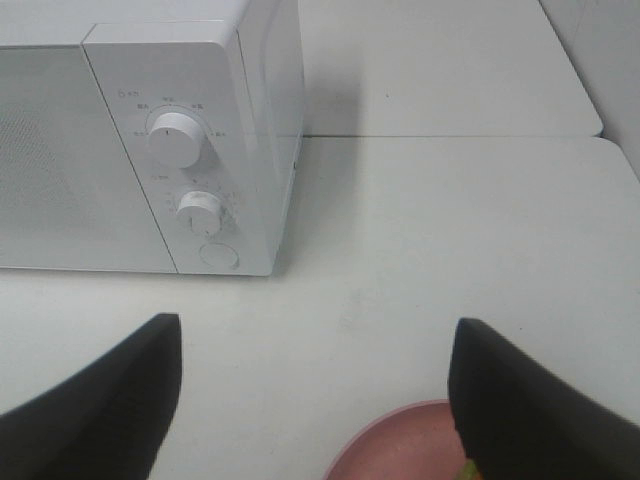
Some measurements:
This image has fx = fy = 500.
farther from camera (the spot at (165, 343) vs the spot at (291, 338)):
The spot at (291, 338).
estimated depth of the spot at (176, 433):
10.8 centimetres.
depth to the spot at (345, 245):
49.6 centimetres.
